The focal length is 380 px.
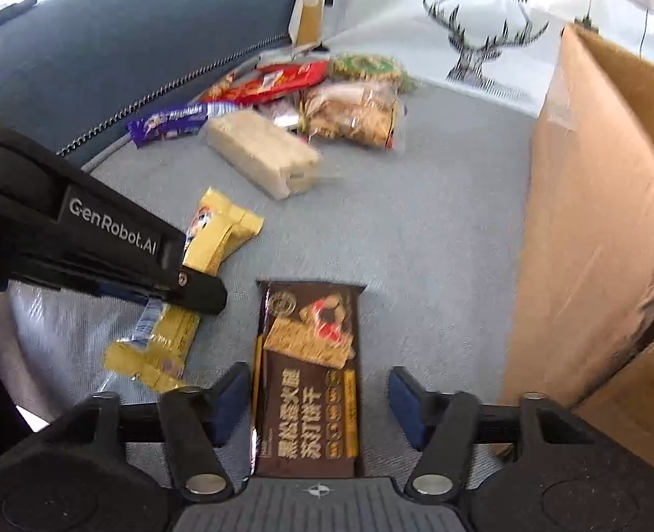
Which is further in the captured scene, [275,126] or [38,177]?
[275,126]

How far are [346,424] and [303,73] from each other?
333mm

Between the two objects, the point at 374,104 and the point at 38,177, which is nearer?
the point at 38,177

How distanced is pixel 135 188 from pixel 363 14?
0.463 m

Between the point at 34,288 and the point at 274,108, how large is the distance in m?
0.258

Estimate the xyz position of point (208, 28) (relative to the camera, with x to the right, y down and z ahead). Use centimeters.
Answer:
(-13.0, -26.6, 35.4)

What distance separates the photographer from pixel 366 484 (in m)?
0.057

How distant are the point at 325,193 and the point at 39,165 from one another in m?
0.213

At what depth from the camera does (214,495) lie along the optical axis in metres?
0.053

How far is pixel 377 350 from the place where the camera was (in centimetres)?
18.5

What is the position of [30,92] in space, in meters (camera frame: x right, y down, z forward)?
(-0.229, -0.139, 0.209)

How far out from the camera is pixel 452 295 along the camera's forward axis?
0.209 meters

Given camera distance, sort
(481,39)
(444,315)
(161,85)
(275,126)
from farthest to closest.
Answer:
(481,39), (161,85), (275,126), (444,315)

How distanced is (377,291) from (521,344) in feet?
0.272

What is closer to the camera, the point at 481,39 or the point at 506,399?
the point at 506,399

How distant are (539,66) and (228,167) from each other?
1.527 feet

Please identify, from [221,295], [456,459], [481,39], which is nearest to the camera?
[456,459]

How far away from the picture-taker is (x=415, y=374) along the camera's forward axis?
0.176 m

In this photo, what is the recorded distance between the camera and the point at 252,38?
1.403 ft

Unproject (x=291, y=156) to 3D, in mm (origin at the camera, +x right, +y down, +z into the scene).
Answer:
(-24, -75, 254)

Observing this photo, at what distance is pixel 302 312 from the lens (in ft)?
0.496

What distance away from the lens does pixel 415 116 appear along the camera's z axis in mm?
363

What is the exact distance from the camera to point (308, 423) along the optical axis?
0.397 feet
